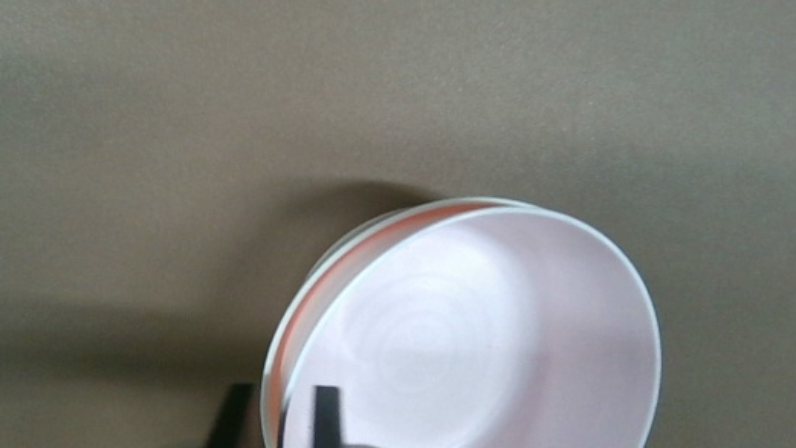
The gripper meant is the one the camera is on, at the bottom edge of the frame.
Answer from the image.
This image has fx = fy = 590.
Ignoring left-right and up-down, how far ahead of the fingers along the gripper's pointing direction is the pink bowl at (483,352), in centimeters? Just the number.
3

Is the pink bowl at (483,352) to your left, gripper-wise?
no

